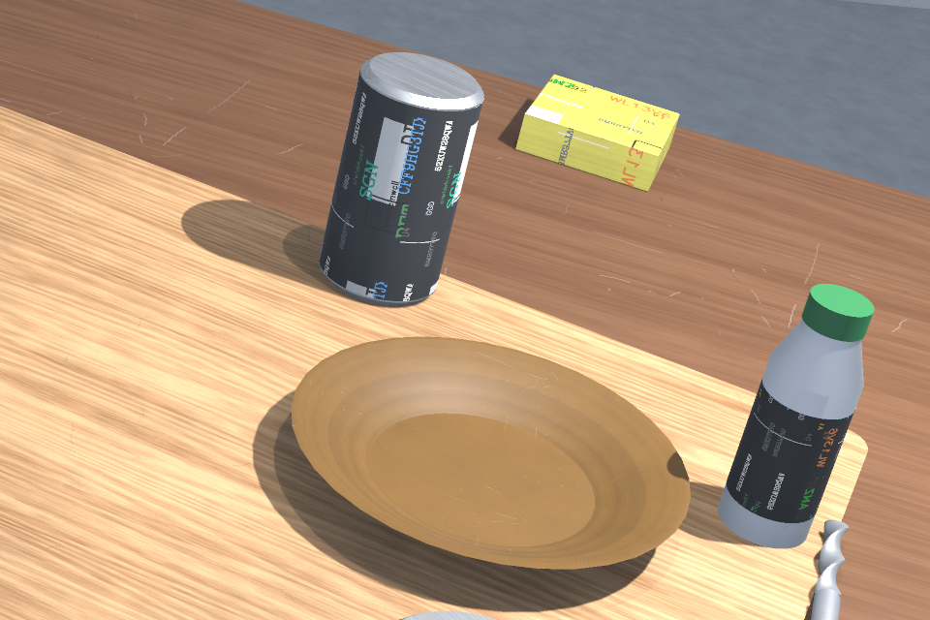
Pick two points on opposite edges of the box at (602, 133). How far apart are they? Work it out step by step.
Physical size ≈ 9.4 cm
Edge pixels: (528, 110), (665, 153)
Apparent size = √((665 − 528)² + (153 − 110)²) = 144 px
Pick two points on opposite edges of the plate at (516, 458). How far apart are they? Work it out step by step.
Physical size ≈ 18.8 cm
Edge pixels: (292, 403), (689, 502)
Apparent size = √((689 − 292)² + (502 − 403)²) = 409 px
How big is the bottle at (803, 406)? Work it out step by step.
Physical size ≈ 12.9 cm
Edge pixels: (754, 543), (847, 288)
Apparent size = √((847 − 754)² + (543 − 288)²) = 271 px
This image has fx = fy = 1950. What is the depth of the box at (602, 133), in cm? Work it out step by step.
Depth = focal length × physical size ÷ apparent size = 1950 × 9.4 ÷ 144 = 127.3 cm
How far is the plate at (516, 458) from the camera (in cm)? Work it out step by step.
Depth = focal length × physical size ÷ apparent size = 1950 × 18.8 ÷ 409 = 89.6 cm
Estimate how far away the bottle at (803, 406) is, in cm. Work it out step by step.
Depth = focal length × physical size ÷ apparent size = 1950 × 12.9 ÷ 271 = 92.8 cm
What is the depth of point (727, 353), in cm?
108.8
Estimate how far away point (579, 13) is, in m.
4.450
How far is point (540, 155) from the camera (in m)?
1.271
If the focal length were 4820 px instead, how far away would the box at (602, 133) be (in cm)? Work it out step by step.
Depth = focal length × physical size ÷ apparent size = 4820 × 9.4 ÷ 144 = 314.6 cm
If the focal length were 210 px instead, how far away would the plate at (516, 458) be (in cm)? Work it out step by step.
Depth = focal length × physical size ÷ apparent size = 210 × 18.8 ÷ 409 = 9.7 cm
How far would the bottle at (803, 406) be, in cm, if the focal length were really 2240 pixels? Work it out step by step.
Depth = focal length × physical size ÷ apparent size = 2240 × 12.9 ÷ 271 = 106.6 cm
